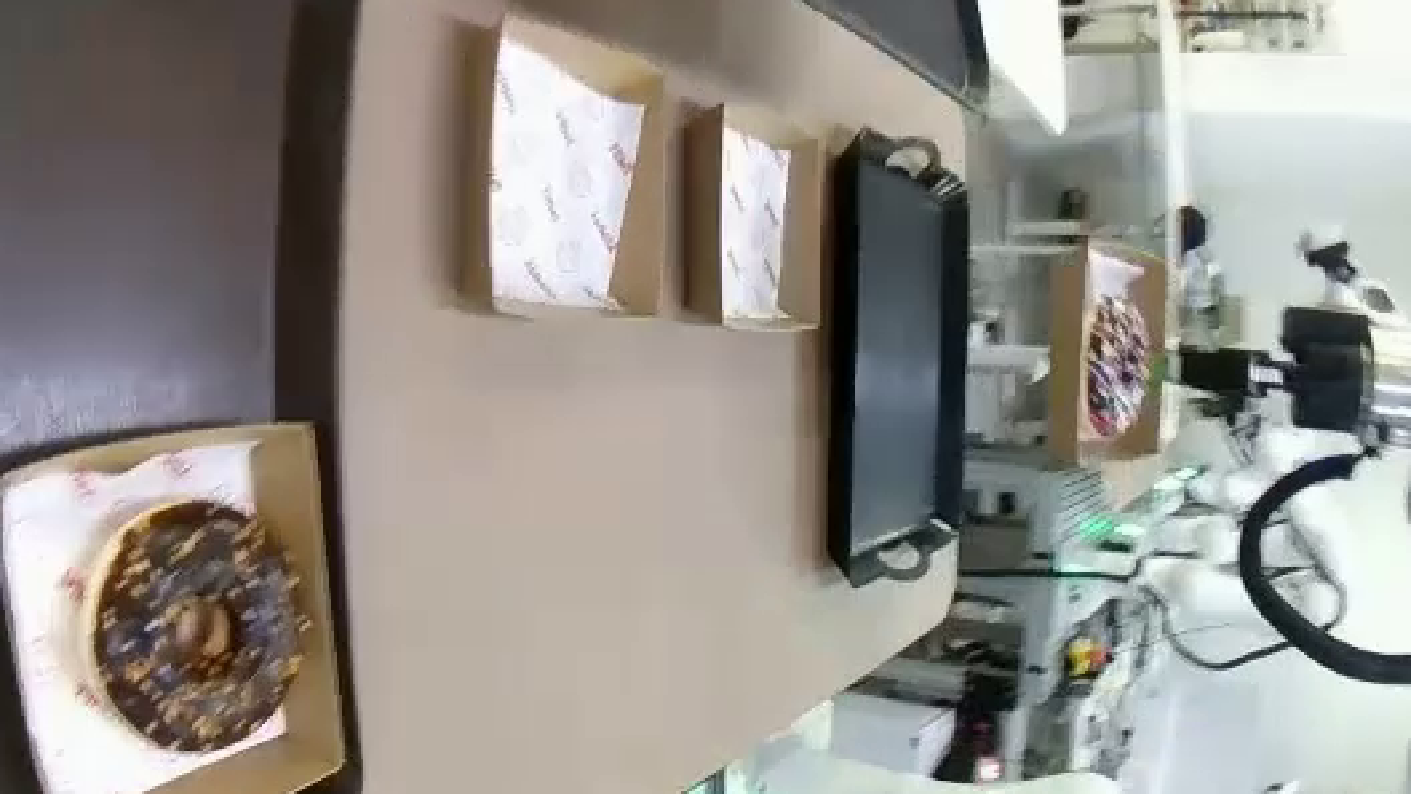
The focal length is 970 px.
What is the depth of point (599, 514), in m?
0.554
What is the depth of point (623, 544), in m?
0.577
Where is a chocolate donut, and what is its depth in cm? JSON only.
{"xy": [193, 624], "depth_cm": 30.8}
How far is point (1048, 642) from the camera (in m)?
2.345
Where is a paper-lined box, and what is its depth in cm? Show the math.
Pixel: (757, 169)
Edge pixels: (754, 110), (754, 327)
Size in pixels = 327 - 110 = 217 px
Real size ≈ 15.2 cm
Distance from the camera = focal length * real size / size in pixels = 970 * 15.2 / 217 = 67.9 cm
